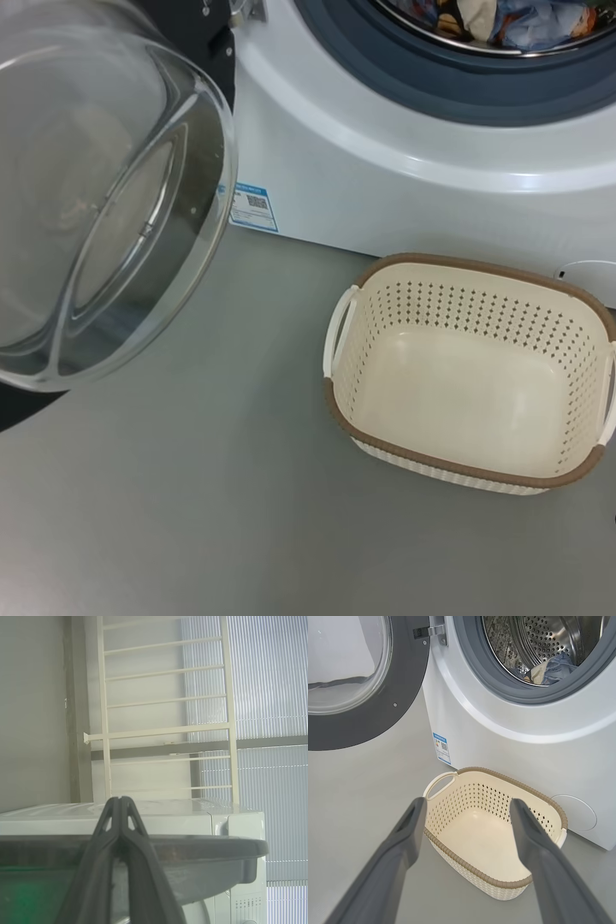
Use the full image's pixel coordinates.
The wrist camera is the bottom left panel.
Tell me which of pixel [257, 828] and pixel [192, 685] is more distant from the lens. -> Pixel [192, 685] lies farther out.
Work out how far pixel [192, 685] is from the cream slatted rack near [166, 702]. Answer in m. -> It comes to 0.20 m.
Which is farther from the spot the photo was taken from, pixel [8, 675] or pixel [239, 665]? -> The farther one is pixel [239, 665].
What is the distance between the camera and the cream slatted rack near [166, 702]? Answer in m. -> Close to 1.46 m.
